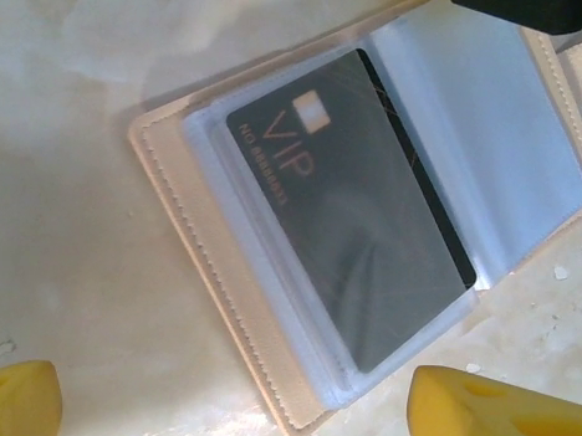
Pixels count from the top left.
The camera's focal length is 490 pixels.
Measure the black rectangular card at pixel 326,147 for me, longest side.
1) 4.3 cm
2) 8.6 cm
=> 2)
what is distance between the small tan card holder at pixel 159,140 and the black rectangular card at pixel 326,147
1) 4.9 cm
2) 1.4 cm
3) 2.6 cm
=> 1)
